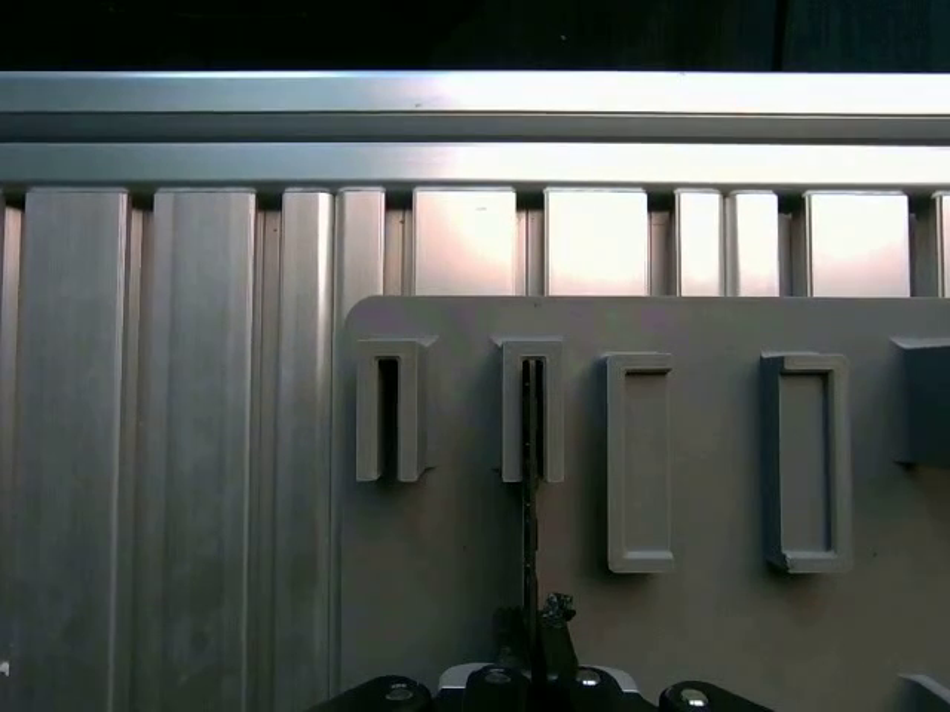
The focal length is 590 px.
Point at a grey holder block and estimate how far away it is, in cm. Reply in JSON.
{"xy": [806, 422], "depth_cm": 15.9}
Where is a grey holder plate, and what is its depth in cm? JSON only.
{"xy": [744, 540], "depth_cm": 16.7}
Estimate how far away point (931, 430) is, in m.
0.16
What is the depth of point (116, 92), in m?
0.17
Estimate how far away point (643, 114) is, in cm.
17.5
